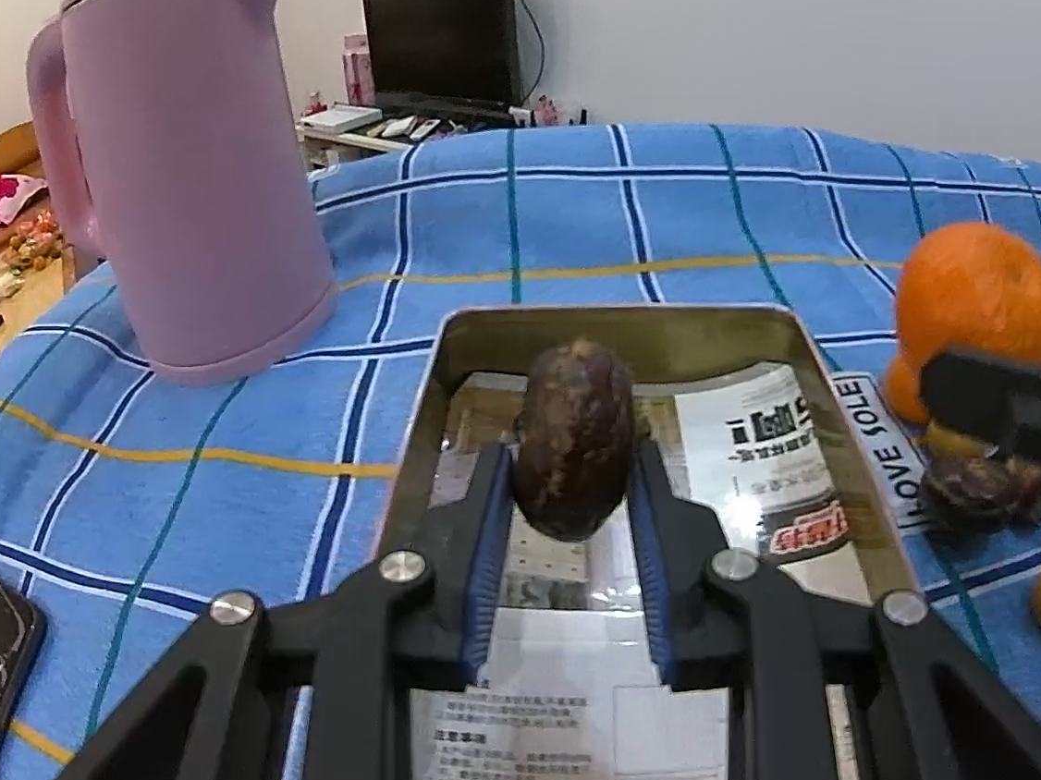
the dark wrinkled fruit at (577,425) broader than 4 cm
(yes/no)
no
Can you estimate how long the dark wrinkled fruit at (577,425) is in centimetres? Tell me briefly.
Around 3.9 cm long.
Which of the dark wrinkled fruit at (577,425) and the tall pink kettle at (161,112) is the camera farther from? Answer in a sentence.
The tall pink kettle is further.
